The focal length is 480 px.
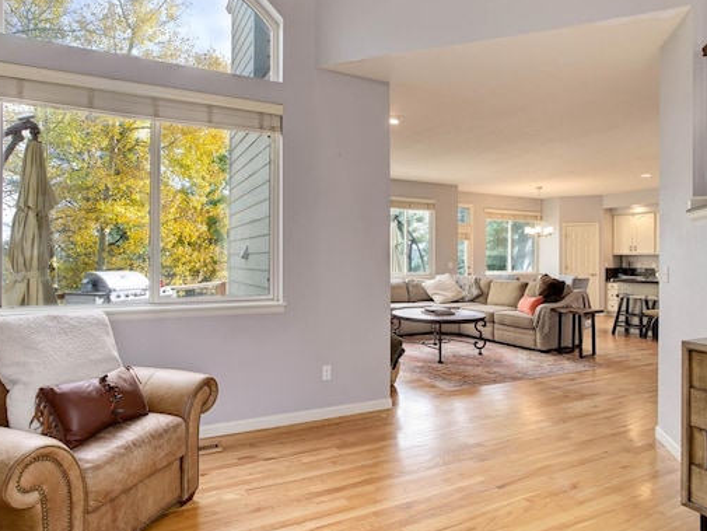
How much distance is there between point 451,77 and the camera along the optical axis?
3.76 m

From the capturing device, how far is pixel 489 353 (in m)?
6.18

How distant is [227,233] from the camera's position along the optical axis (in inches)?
134

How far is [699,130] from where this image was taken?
112 inches

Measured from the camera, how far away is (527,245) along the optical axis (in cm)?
1090

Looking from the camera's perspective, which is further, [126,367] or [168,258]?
[168,258]

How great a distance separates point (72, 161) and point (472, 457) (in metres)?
3.08

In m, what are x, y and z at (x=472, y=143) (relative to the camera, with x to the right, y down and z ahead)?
(1.47, -1.51, 5.98)

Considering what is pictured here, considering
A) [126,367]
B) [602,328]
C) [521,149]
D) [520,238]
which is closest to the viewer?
[126,367]

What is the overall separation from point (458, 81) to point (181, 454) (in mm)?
3302

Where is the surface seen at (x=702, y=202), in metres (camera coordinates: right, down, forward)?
(1.97, -0.36, 2.78)

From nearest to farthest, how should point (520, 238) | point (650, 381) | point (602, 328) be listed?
point (650, 381)
point (602, 328)
point (520, 238)

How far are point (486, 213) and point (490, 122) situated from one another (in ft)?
17.4

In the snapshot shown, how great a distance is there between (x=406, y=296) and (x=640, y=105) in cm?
434

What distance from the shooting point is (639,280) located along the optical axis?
324 inches

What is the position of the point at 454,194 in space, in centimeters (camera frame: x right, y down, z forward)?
(192, -136, 921)

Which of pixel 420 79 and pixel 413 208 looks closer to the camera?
pixel 420 79

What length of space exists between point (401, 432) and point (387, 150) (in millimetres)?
2152

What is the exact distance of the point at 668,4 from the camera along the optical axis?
276cm

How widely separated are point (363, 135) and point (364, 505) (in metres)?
2.62

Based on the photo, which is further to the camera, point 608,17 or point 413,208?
point 413,208

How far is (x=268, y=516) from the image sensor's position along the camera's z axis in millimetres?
2260

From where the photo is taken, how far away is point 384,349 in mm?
3898
